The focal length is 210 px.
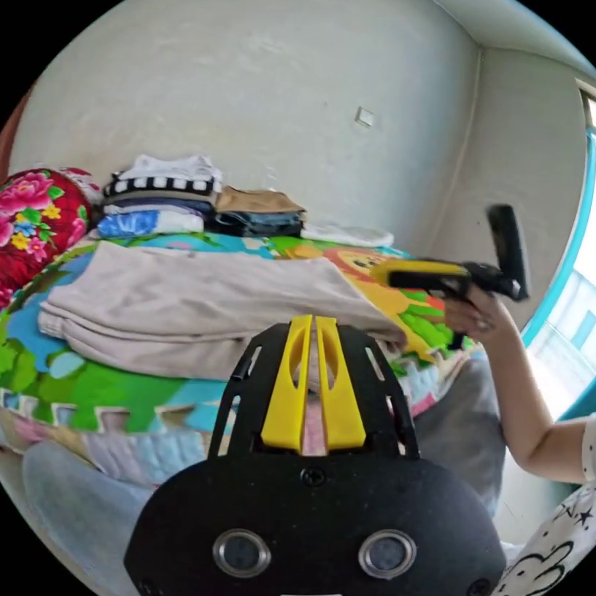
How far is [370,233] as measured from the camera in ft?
3.279

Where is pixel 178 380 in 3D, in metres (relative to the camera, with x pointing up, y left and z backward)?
(-0.092, 0.141, -0.206)

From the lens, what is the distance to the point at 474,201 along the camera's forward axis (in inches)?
47.43

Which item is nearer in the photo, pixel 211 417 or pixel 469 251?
pixel 211 417

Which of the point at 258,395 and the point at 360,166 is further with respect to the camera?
the point at 360,166

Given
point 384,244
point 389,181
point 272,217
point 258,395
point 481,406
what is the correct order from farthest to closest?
1. point 389,181
2. point 384,244
3. point 272,217
4. point 481,406
5. point 258,395

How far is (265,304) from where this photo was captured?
0.298 metres

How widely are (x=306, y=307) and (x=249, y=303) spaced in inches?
3.32

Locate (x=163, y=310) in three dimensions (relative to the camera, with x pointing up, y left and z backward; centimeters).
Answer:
(-1.5, 19.7, -26.6)

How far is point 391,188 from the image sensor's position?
122.9cm

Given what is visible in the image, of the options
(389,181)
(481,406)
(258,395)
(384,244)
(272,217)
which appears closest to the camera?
(258,395)

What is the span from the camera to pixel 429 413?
335 millimetres

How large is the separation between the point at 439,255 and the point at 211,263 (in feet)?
6.168

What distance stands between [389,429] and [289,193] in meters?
1.180

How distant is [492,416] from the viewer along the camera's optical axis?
0.781ft

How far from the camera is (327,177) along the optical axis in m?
1.071

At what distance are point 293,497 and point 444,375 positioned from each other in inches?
17.27

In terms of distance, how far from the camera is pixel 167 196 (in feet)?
1.938

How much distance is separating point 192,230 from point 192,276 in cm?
39.7

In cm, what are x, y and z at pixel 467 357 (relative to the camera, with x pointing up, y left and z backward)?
(-13.4, -39.2, -36.2)

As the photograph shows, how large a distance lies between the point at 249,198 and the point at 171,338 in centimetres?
75.2

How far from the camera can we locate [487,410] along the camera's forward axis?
250mm
